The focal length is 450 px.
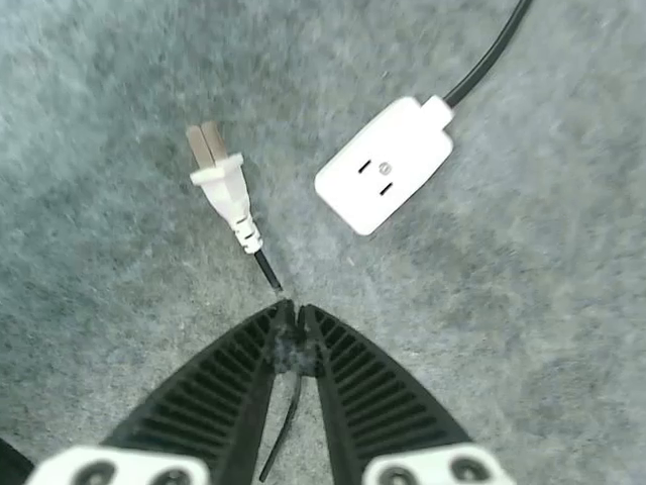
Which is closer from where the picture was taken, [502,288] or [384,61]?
[384,61]

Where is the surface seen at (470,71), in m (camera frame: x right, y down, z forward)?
(0.054, -0.068, 0.180)

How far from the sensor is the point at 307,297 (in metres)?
0.20

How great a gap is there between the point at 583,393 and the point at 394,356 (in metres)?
0.10

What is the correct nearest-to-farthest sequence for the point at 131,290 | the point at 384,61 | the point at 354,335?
the point at 354,335
the point at 384,61
the point at 131,290

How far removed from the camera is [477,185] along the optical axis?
0.19m

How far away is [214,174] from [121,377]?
11.1cm

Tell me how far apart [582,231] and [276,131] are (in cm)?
13.9

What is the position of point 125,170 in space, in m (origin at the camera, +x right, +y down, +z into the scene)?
(-0.084, -0.029, 0.185)

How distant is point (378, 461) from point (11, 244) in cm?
18.5

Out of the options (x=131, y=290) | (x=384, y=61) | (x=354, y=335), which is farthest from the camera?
(x=131, y=290)

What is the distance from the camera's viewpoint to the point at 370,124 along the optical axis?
17.2 cm

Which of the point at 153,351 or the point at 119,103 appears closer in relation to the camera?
the point at 119,103

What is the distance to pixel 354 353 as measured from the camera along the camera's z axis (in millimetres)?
112

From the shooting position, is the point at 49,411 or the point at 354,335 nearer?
the point at 354,335

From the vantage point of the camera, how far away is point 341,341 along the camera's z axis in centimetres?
11.3

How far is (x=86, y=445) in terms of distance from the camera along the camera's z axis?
221 mm

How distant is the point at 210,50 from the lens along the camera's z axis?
174 mm

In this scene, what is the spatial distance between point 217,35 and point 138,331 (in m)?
0.13

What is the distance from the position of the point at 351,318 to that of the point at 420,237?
4.8 centimetres

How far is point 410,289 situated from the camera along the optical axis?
0.20m

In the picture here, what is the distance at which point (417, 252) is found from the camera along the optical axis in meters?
0.20

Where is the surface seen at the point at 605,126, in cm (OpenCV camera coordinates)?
(11.2, -4.8, 18.8)
